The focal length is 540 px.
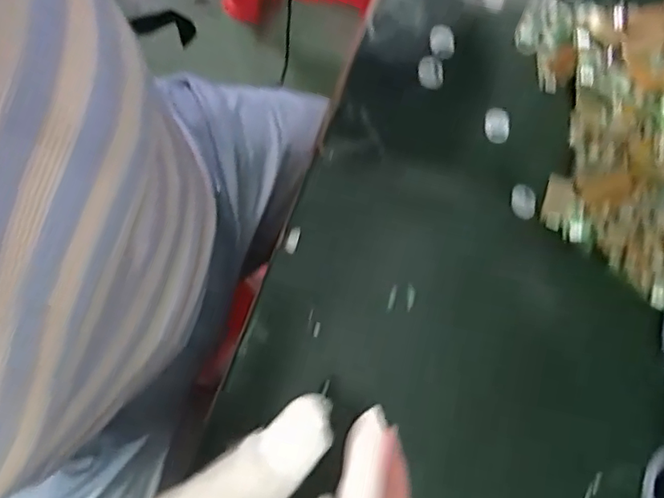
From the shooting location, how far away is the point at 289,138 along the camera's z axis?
0.544 meters

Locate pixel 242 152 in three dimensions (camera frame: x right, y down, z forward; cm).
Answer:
(-8.5, -9.3, 50.9)

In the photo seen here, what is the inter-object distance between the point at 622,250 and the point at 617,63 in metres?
0.134

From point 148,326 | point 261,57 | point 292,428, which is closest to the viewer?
point 292,428

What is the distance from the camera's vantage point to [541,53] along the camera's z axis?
379 mm

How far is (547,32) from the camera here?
381 millimetres

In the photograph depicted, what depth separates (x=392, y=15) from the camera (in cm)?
36.4

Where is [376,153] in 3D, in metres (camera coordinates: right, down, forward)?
(0.030, -0.065, 0.357)

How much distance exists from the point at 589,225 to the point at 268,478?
0.260 metres

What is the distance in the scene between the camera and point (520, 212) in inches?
13.77

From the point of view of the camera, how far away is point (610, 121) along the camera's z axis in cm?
36.9

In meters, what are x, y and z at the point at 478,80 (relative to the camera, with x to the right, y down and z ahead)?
(0.103, -0.119, 0.375)

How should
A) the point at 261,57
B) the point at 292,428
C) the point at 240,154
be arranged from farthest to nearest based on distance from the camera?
1. the point at 261,57
2. the point at 240,154
3. the point at 292,428

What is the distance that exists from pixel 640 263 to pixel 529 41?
0.556ft

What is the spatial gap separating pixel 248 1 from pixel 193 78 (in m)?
0.709

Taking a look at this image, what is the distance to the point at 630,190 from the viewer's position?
35.6cm

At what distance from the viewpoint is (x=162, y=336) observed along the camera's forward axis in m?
0.362

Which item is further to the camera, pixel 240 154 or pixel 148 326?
pixel 240 154

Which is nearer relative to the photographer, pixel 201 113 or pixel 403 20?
pixel 403 20

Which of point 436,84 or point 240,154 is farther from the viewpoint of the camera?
point 240,154

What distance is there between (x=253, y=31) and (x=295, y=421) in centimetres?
114.6

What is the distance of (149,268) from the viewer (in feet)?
1.081

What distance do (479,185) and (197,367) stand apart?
0.952 ft
